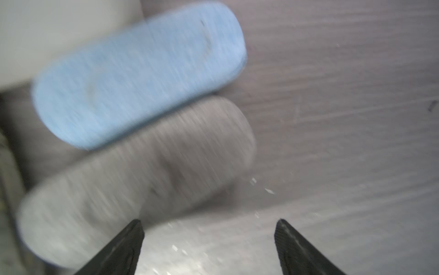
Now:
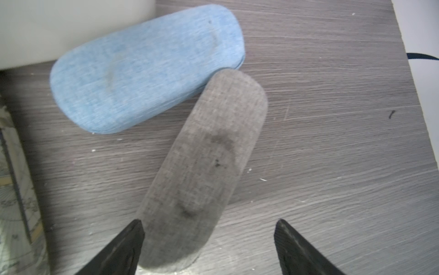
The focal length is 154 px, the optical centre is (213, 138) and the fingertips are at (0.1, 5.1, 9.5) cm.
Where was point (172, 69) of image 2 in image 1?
[159, 78]
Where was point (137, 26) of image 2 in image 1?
[121, 33]
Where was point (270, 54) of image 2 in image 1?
[276, 47]
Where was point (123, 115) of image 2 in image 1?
[105, 128]
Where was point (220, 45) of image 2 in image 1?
[215, 48]
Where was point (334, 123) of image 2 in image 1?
[355, 122]
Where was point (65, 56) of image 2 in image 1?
[47, 70]
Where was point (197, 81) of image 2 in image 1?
[187, 90]
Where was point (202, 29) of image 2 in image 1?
[193, 32]
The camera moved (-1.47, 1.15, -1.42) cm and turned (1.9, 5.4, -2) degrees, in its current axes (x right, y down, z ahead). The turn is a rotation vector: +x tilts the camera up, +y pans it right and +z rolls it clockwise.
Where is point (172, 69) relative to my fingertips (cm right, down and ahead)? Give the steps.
Same point in image 1: (159, 78)
Lens distortion: small
Corrected for the turn = (159, 78) rotated by (-1.9, -5.4, 2) degrees = (145, 80)
Parallax in x = 145 - 172 = -27 px
Pixels from centre = 145 - 213 = -68 px
Depth = (focal length * move right - pixels from centre * move ahead) / parallax = (154 * (-1.47) - (-68) * (-1.42)) / (-27) = (-226.38 - 96.56) / (-27) = -322.94 / (-27) = 12.0 cm
Right of the camera ~ -3.2 cm
Down from the camera ~ -5.0 cm
From the fingertips = (right, down, depth) - fingertips = (-3.2, -5.0, 12.0) - (0.1, 5.1, 9.5) = (-3.3, -10.1, 2.5) cm
If I closed now, would that point be between the fingertips? no
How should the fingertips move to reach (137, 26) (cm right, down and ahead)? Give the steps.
Same point in image 1: (121, 33)
Lens distortion: small
Corrected for the turn = (121, 33) rotated by (-1.9, -5.4, 2) degrees = (106, 31)
Parallax in x = 106 - 137 = -31 px
Pixels from centre = 106 - 213 = -107 px
Depth = (focal length * move right - pixels from centre * move ahead) / parallax = (154 * (-1.47) - (-107) * (-1.42)) / (-31) = (-226.38 - 151.94) / (-31) = -378.32 / (-31) = 12.2 cm
Right of the camera ~ -5.9 cm
Down from the camera ~ -8.3 cm
From the fingertips = (right, down, depth) - fingertips = (-5.9, -8.3, 12.2) - (0.1, 5.1, 9.5) = (-6.0, -13.4, 2.7) cm
If I closed now, would that point be between the fingertips? no
